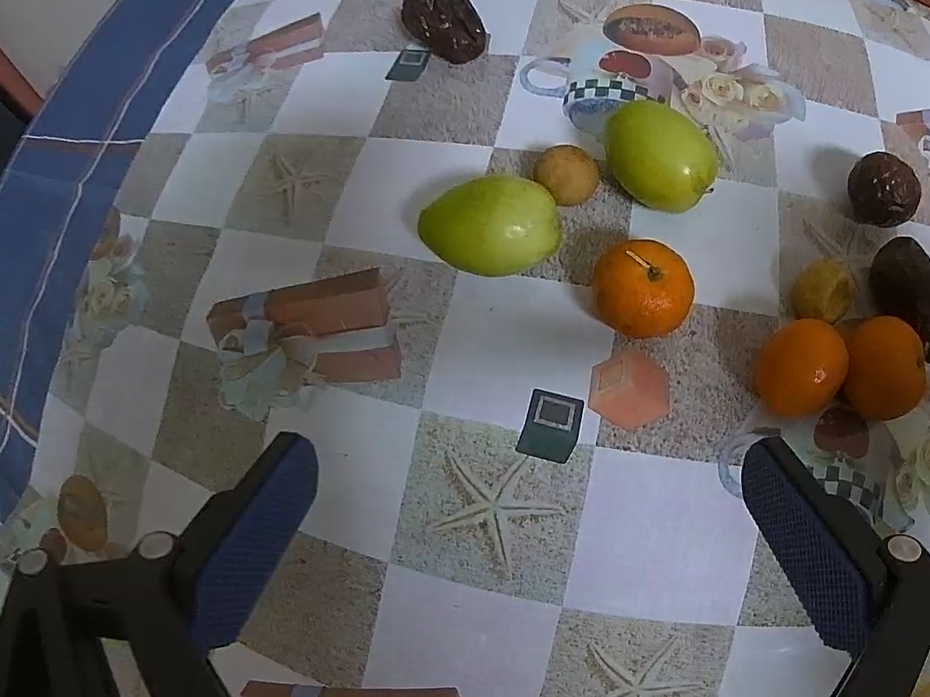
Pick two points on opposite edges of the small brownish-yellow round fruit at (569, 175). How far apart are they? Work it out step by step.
Physical size: about 2.6 cm
Edges: (545, 151), (590, 196)
Apparent size = sqrt((590 - 545)^2 + (196 - 151)^2) = 64 px
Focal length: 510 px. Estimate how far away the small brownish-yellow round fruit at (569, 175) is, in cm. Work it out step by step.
Depth = focal length * physical size / apparent size = 510 * 2.6 / 64 = 20.7 cm
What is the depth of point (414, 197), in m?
0.229
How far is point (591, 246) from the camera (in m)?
0.211
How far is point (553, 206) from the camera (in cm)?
19.1
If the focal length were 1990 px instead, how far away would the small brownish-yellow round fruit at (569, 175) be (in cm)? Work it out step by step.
Depth = focal length * physical size / apparent size = 1990 * 2.6 / 64 = 80.8 cm
